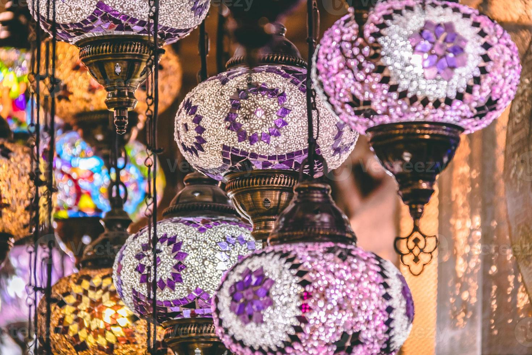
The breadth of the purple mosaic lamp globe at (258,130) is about 0.17 m.
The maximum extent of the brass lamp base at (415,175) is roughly 0.12 m.
